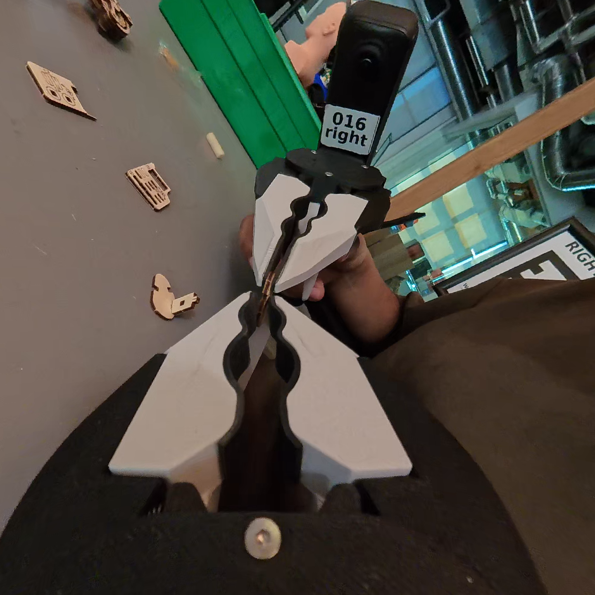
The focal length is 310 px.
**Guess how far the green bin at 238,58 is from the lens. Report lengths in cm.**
Maybe 42.9 centimetres.

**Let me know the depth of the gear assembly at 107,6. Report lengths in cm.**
Looks like 25.2 centimetres.

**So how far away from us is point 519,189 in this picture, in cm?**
Close to 493.2 centimetres.

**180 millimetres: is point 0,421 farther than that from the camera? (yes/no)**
No.

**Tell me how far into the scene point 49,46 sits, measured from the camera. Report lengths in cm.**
Roughly 19.1 centimetres.

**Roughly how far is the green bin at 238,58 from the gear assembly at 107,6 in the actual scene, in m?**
I get 0.207 metres.

